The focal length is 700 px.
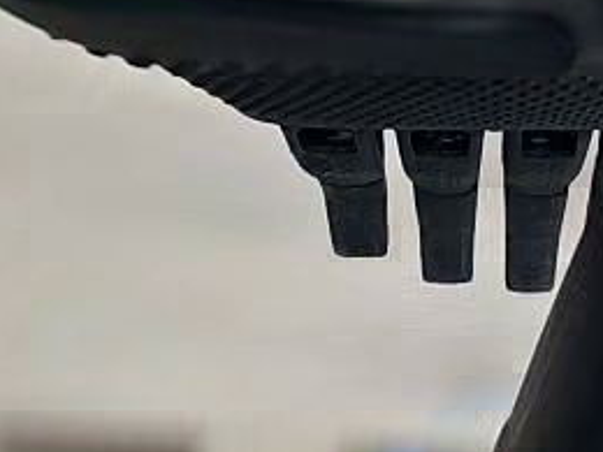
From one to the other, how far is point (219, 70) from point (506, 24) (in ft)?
0.11

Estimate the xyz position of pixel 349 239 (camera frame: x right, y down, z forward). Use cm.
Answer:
(1.1, 0.3, 17.4)

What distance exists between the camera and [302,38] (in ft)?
0.21

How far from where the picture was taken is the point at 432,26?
0.198ft

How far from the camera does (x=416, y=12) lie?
6.0 centimetres

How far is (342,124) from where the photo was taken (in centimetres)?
9.7

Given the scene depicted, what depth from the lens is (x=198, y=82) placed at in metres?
0.09

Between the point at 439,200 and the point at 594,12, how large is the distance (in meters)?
0.10

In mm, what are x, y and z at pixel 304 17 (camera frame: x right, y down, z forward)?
(1, -18, 62)

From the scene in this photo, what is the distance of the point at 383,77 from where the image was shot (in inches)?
3.09

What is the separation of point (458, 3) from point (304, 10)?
13 mm

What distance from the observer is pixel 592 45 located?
0.06 metres

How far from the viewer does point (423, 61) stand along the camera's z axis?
6.5cm

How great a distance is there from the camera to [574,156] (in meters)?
0.12

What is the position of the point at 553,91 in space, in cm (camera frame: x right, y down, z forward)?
(2.8, -1.6, 7.7)
